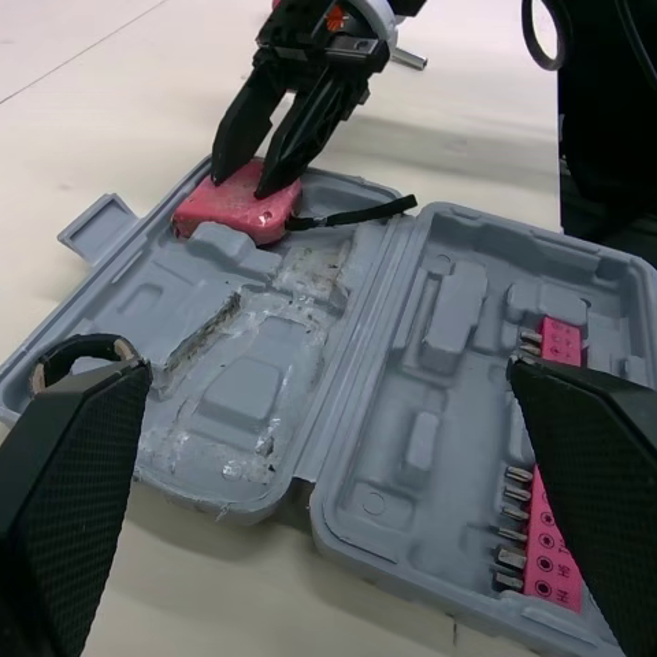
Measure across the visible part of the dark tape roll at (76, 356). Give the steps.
Physical size ~ 3.7 cm
Edge pixels: (32, 372), (126, 340)
Apparent size = sqrt((126 - 32)**2 + (372 - 340)**2) = 99 px
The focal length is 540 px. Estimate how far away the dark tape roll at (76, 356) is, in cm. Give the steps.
Distance = focal length * physical size / apparent size = 540 * 3.7 / 99 = 20.2 cm
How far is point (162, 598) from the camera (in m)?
0.172
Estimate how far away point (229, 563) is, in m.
0.181
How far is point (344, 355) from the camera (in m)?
0.223
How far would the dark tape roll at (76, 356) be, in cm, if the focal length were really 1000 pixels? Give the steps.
Distance = focal length * physical size / apparent size = 1000 * 3.7 / 99 = 37.4 cm
